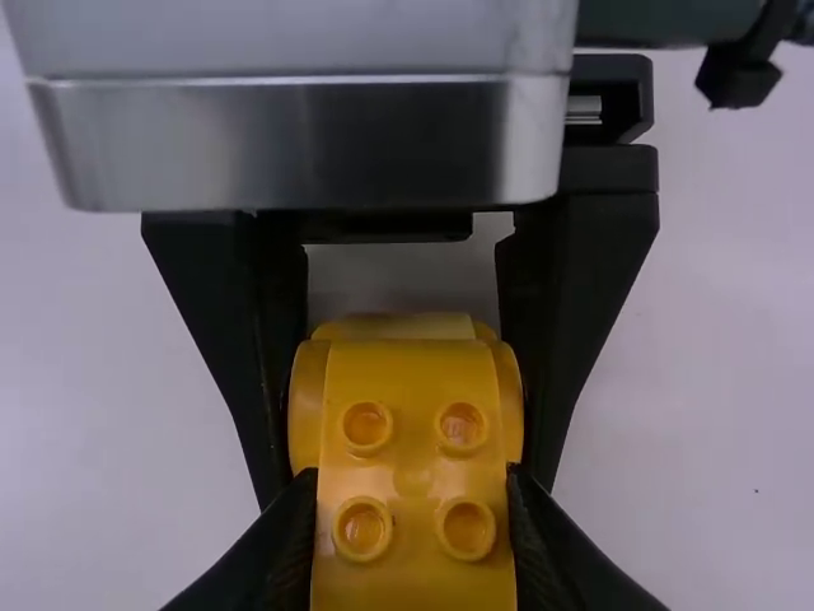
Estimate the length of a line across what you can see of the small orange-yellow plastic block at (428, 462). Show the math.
Real span ≈ 4.1 cm
Opposite edges: (291, 462), (505, 462)
Span in the image = 505 − 291 = 214 px
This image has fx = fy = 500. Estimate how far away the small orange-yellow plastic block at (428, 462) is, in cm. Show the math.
Distance from the camera = focal length × real span / span in the image = 500 × 4.1 / 214 = 9.6 cm
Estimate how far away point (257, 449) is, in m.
0.11
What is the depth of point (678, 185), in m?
0.19
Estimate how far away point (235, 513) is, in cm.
13.0
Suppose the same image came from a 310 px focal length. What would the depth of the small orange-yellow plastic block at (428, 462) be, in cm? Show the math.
Distance from the camera = focal length × real span / span in the image = 310 × 4.1 / 214 = 5.9 cm
